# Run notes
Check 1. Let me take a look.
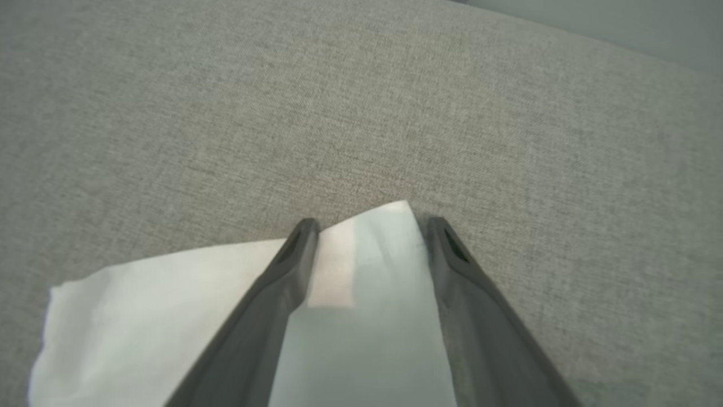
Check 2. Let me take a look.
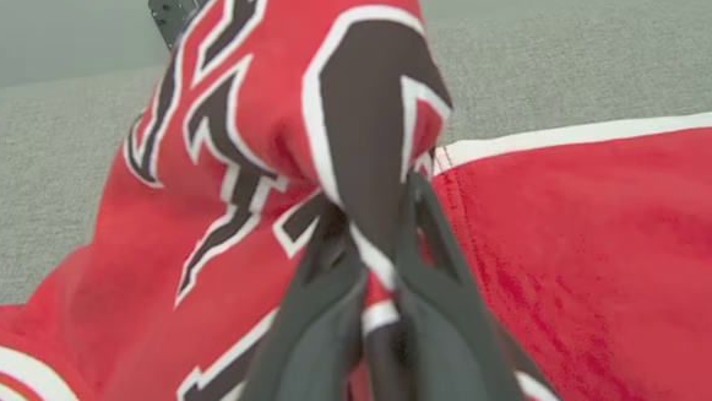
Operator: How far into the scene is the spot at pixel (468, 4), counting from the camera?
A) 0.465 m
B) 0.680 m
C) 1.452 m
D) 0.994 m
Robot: B
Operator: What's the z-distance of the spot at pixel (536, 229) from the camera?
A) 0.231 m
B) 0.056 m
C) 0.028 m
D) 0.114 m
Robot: A
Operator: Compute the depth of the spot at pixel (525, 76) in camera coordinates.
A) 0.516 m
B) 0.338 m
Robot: B
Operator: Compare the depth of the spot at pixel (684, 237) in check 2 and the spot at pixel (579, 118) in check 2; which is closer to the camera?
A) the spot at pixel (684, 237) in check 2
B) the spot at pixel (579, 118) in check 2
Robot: A
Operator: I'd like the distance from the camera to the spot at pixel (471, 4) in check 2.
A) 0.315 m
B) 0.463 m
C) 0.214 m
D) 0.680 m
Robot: D
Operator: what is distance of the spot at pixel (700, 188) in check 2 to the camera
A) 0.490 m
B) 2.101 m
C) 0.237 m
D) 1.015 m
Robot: C
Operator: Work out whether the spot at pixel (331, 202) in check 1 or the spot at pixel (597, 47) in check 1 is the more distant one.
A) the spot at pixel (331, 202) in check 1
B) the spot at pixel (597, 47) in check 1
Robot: B
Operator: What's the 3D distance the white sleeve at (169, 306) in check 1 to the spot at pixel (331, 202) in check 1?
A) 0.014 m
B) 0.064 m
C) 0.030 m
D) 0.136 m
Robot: B
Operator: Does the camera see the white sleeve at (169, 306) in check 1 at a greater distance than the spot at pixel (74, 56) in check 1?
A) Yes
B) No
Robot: B
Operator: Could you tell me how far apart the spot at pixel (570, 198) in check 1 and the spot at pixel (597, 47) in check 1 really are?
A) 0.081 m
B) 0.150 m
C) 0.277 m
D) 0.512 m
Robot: A
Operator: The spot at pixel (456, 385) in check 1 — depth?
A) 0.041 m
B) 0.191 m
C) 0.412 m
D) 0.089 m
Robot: D
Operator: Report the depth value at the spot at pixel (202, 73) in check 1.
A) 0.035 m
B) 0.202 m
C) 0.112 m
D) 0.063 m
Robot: C
